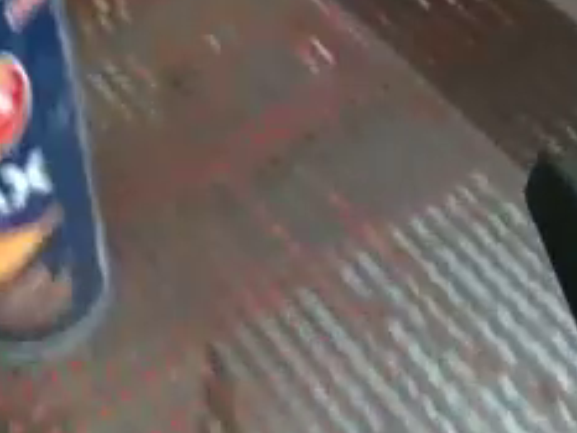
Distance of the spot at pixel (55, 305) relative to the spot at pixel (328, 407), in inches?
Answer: 5.1 inches
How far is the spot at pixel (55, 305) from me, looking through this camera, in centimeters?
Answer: 32.7 centimeters
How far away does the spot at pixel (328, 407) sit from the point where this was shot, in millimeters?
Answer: 373 millimeters
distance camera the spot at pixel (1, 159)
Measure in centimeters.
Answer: 22.6 centimeters
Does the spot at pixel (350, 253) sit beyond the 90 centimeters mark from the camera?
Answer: nope
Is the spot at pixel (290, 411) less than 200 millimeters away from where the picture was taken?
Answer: nope
